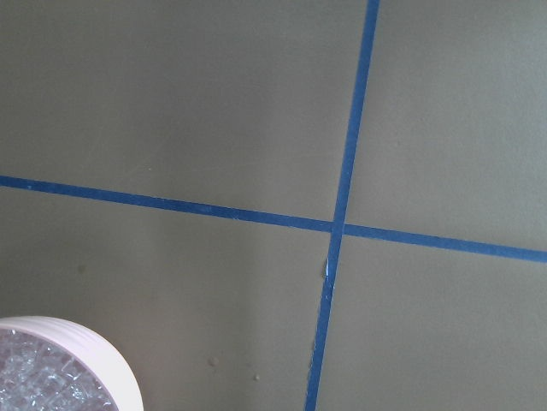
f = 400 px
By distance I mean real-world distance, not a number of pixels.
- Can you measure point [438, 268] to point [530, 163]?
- 12.2 centimetres
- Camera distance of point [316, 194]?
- 35.8 centimetres
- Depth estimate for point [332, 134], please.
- 35.4 centimetres
